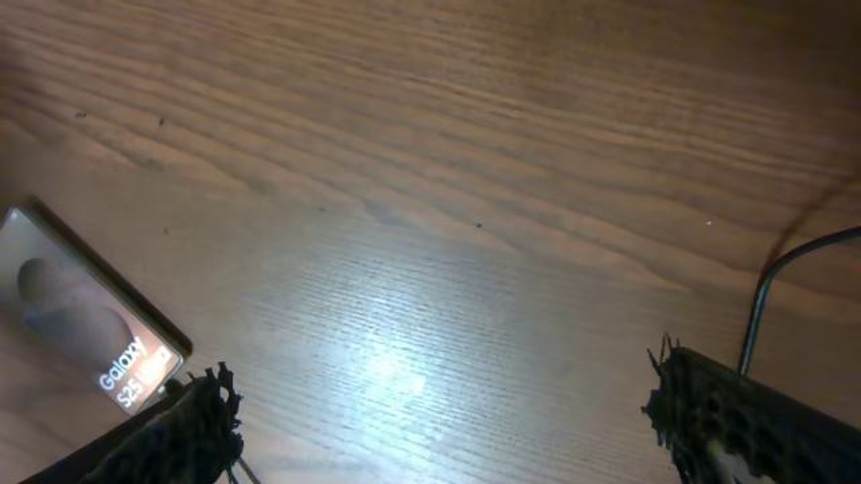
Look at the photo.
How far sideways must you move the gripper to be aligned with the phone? Left by 10.7 inches.
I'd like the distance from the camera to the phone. Around 12.9 inches.
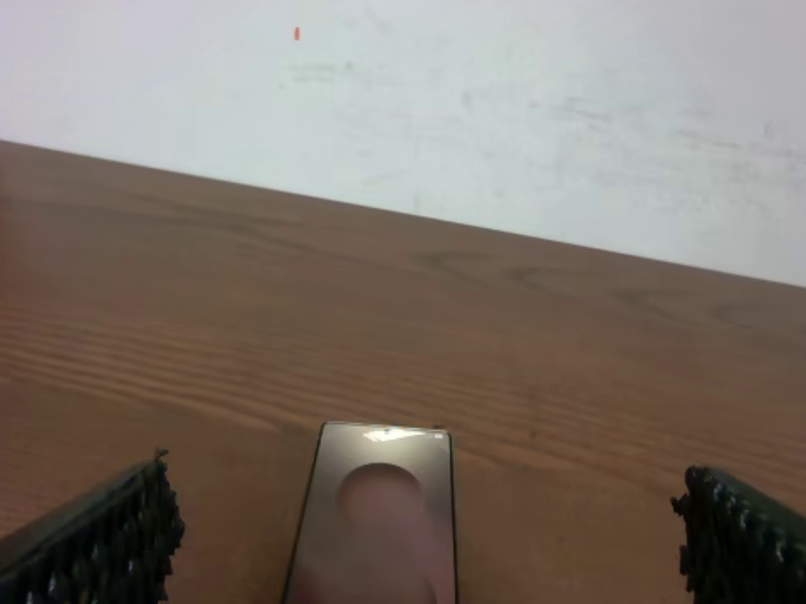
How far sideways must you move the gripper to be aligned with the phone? Left by 1.3 inches.
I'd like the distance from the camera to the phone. Around 10.4 inches.
